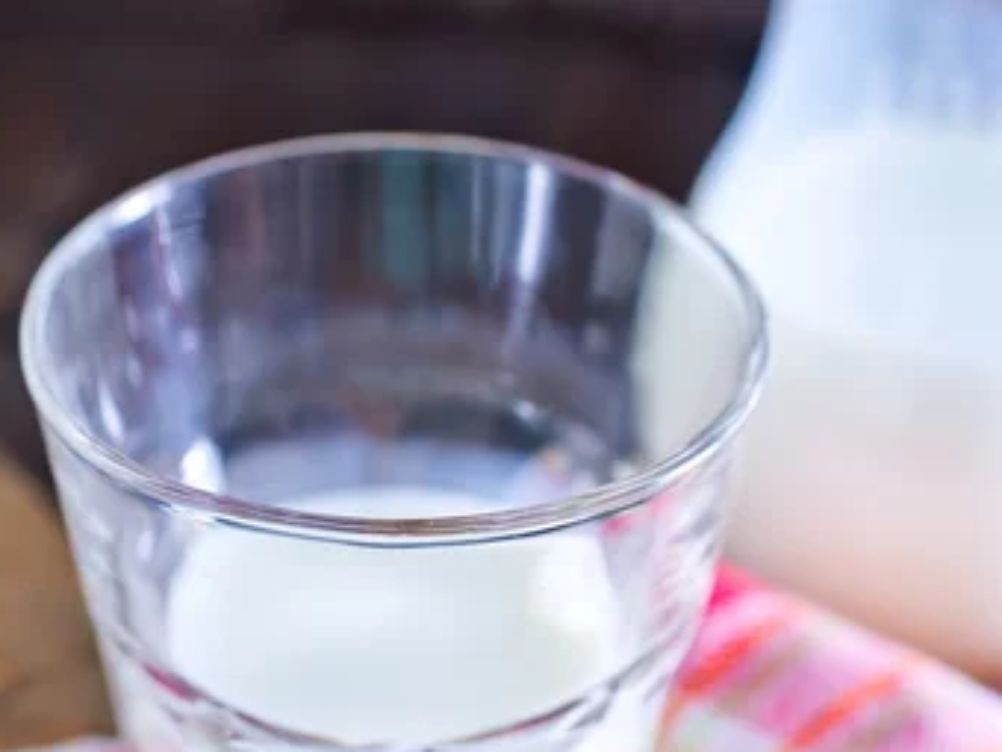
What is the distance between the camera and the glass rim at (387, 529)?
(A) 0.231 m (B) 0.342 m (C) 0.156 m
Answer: B
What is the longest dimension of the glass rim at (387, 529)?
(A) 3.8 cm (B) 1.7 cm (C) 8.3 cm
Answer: C
